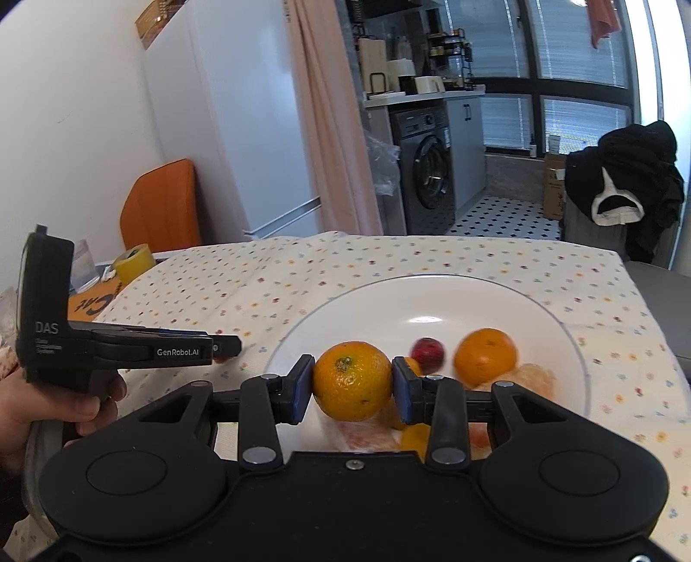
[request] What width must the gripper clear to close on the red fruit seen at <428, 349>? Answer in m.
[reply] approx. 0.022 m
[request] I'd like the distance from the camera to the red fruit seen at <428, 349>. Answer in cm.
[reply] approx. 21.7 cm
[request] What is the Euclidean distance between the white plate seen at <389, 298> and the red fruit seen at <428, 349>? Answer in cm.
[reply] approx. 5.7 cm
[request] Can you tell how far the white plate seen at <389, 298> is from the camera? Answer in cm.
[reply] approx. 25.7 cm
